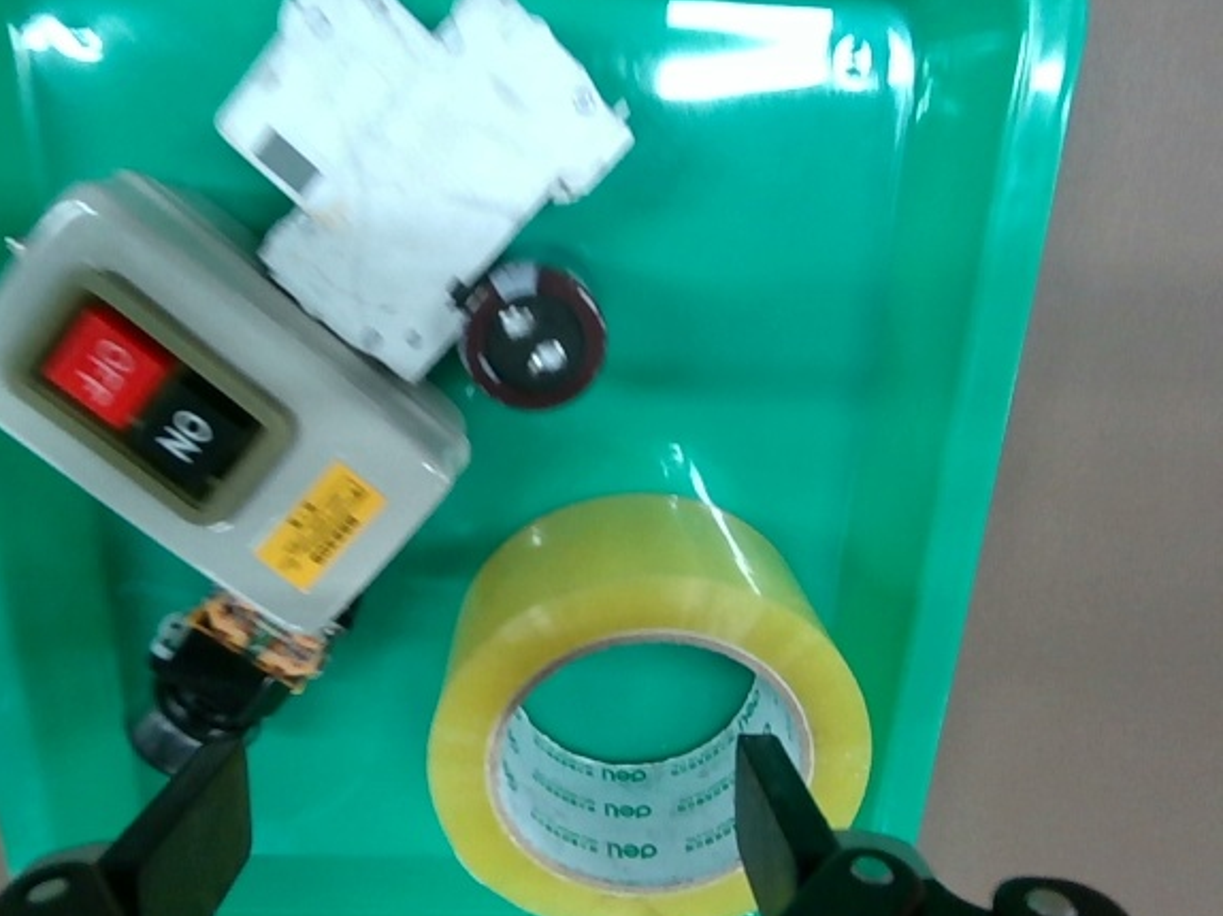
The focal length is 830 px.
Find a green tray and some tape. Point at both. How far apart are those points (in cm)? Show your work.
Green tray: pixel (812, 241), depth ≈ 21.2 cm
Tape: pixel (595, 846), depth ≈ 23.2 cm
Difference across the image ≈ 17.5 cm
Depth difference = 23.2 - 21.2 = 2.0 cm
Total distance = √(difference across the image² + depth difference²) = √(17.5² + 2.0²) = 17.6 cm
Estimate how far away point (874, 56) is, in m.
0.198
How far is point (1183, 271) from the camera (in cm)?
21.7
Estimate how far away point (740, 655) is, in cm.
19.5
